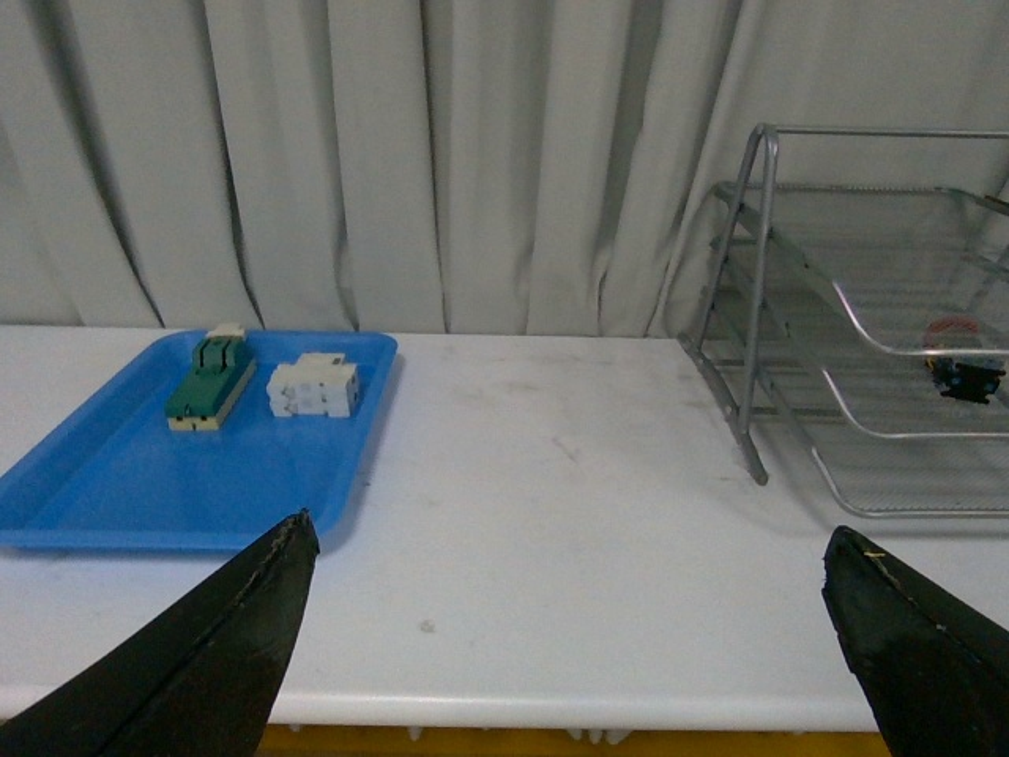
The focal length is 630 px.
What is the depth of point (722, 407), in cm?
61.9
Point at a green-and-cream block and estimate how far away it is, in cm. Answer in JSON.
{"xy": [213, 380], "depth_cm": 59.2}
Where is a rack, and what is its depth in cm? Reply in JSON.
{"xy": [757, 268], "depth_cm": 52.2}
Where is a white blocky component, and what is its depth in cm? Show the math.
Pixel: (312, 387)
Endpoints: (268, 383), (360, 386)
Size in the image = sqrt((360 - 268)^2 + (386 - 383)^2) = 92 px
Physical size ≈ 8.3 cm
Depth = focal length * physical size / size in the image = 630 * 8.3 / 92 = 56.8 cm
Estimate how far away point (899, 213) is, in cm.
65.7
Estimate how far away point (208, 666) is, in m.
0.071
